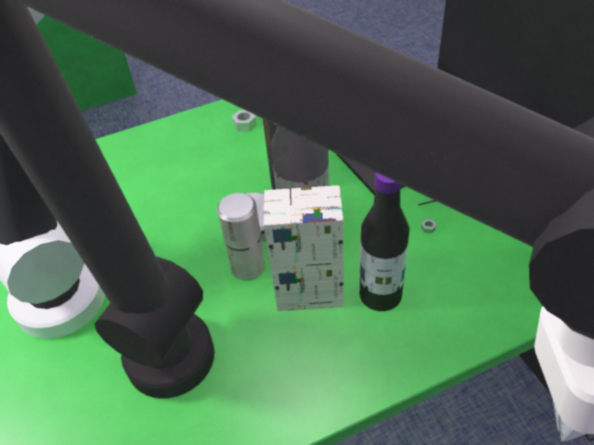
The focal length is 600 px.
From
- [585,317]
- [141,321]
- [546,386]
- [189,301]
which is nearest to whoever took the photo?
[585,317]

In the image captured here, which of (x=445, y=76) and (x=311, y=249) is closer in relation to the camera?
(x=445, y=76)

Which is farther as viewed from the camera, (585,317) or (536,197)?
(585,317)

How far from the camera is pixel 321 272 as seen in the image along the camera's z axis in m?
0.775

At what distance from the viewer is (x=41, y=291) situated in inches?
30.19

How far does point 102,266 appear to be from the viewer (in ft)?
1.994

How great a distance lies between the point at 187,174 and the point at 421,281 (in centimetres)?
44.2

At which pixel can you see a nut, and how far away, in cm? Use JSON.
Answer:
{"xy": [244, 120], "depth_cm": 109.9}

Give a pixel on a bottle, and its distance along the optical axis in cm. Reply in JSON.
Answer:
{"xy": [383, 248], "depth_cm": 72.8}

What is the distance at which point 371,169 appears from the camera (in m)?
0.355

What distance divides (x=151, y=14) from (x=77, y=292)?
0.587 metres

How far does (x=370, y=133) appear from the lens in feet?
1.074

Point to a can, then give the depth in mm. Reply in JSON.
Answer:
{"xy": [241, 235], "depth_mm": 800}

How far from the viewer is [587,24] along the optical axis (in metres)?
0.947

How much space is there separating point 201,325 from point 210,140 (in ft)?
1.392

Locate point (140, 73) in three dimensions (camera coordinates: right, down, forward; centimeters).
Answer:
(-64.3, -61.2, 247.3)

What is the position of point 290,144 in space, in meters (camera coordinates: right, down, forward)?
(-0.009, -0.099, 0.759)

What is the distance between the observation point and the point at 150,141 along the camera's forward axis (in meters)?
1.108

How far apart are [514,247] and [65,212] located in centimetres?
63.1

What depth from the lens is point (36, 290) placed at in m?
0.761

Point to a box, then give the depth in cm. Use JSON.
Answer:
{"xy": [305, 247], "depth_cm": 73.7}
